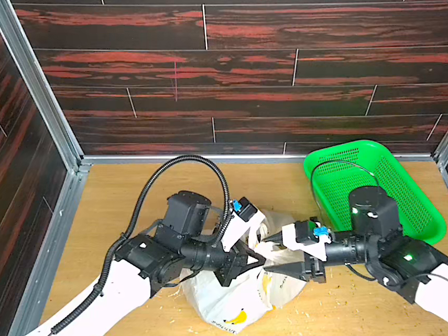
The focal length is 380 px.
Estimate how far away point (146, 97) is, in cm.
106.7
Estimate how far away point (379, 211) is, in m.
0.55
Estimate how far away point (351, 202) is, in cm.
57.9
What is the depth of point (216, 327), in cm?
78.4
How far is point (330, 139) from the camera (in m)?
1.20
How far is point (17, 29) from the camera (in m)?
0.92
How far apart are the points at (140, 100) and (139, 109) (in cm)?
3.5
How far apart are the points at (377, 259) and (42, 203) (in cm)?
92.9
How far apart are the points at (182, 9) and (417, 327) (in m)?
0.91
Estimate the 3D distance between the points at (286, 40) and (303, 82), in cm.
13.0
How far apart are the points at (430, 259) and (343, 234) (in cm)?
13.3
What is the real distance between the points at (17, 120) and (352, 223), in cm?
85.0
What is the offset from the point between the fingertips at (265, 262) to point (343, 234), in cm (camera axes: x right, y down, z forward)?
12.2, -6.4, -10.2
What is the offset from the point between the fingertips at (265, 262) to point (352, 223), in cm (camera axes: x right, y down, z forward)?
12.9, -8.3, -12.8
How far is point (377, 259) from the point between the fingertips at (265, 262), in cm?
22.5
